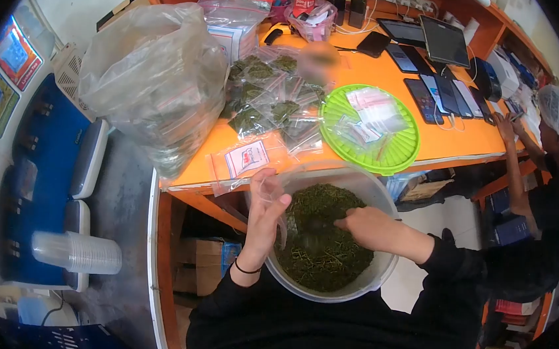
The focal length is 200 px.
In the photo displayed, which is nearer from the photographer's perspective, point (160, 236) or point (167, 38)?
point (167, 38)

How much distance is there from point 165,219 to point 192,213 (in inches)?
22.30

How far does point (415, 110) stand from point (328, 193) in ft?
1.061

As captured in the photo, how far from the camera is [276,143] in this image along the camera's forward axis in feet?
1.367

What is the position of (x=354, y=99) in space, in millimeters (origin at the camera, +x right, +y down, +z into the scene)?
(179, -182, 443)

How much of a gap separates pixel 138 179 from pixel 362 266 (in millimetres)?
563

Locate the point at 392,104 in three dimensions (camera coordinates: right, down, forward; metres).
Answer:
(0.283, -0.175, 0.432)

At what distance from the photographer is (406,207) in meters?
1.009

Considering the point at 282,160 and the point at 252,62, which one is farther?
the point at 252,62

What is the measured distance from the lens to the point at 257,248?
25.2 centimetres

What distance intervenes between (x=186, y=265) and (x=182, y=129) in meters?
0.831

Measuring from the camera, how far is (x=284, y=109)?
40.9cm

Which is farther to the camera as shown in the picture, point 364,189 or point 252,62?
point 252,62

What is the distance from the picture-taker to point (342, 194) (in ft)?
1.418

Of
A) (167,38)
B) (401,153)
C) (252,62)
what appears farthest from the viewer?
(252,62)

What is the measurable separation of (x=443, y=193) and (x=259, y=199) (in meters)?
1.269

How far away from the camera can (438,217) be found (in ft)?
3.523

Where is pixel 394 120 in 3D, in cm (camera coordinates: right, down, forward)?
(27.4, -13.0, 41.9)

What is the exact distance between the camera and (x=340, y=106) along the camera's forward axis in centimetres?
44.2

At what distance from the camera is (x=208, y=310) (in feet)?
1.008

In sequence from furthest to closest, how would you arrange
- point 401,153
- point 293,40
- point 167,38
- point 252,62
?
point 293,40
point 252,62
point 401,153
point 167,38

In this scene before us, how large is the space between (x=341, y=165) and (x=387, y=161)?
0.337ft

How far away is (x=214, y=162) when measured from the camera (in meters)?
0.412
